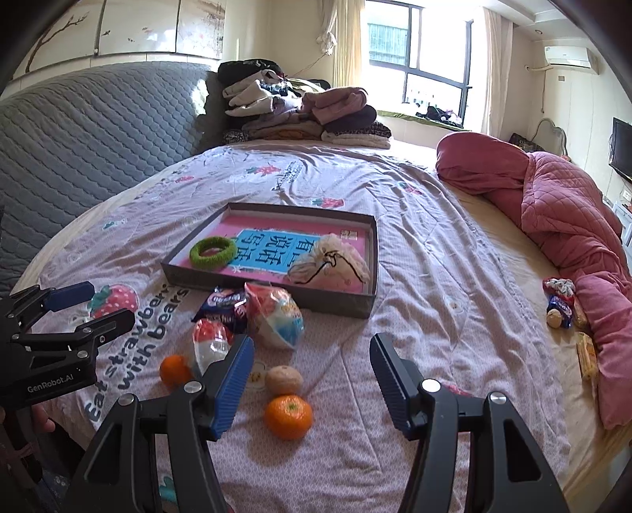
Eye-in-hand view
Depth to the spot at pixel (x=185, y=129), please. Reply in plain English.
Answer:
Estimated at 928 millimetres.
which one closer to camera, the spot at pixel (x=108, y=278) or the spot at pixel (x=360, y=71)? Reply in plain English.
Answer:
Should be the spot at pixel (x=108, y=278).
Hey, which is nearer the camera, the spot at pixel (x=516, y=223) or the spot at pixel (x=186, y=265)? Reply in plain English.
Answer:
The spot at pixel (x=186, y=265) is nearer the lens.
What distance is the spot at pixel (x=422, y=263) from the camera at? Reply in plain English.
Answer:
Maybe 362 millimetres.
Estimate the distance that separates the spot at pixel (x=360, y=71) and the spot at pixel (x=496, y=171). Reply in plain English.
Answer:
Estimated: 2214 millimetres.
Depth reading at the spot at pixel (x=496, y=171)? Reply in plain English.
Answer:
Its depth is about 593 millimetres.
In three-dimensional space, how far apart are the spot at pixel (x=516, y=223) and the spot at pixel (x=186, y=265)? Reply in plain English.
Answer:
Roughly 873 millimetres in a straight line.
